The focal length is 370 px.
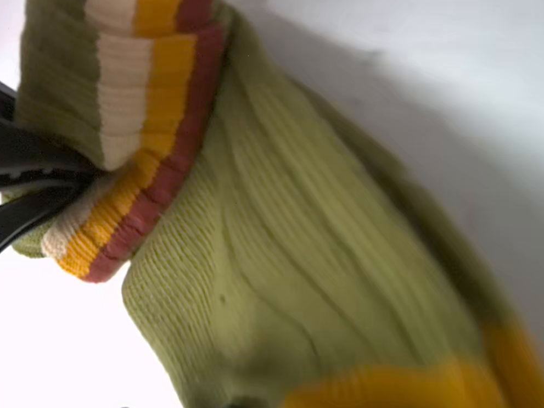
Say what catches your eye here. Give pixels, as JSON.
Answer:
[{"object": "socks", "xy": [279, 232]}]

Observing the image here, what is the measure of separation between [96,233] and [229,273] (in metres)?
0.047

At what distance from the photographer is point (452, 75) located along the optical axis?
0.238 feet

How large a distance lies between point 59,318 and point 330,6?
18.0 cm

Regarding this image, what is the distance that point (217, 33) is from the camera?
0.086 m

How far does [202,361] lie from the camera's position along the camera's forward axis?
9.6 centimetres

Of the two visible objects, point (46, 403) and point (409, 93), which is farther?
point (46, 403)

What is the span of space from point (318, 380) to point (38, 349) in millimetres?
193

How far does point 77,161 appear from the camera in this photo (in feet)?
0.312

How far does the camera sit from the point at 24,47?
83 millimetres

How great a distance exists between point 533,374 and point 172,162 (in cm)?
8.0

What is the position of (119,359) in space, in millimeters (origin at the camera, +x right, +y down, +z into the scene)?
(-60, 59, 136)

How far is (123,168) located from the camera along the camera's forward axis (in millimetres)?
100

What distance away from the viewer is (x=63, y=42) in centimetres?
8.0

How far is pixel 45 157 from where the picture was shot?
3.21 inches

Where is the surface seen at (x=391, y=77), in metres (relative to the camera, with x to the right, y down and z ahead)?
(0.021, -0.022, 0.079)

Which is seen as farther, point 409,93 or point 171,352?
point 171,352

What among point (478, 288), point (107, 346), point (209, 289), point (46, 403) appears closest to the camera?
point (478, 288)
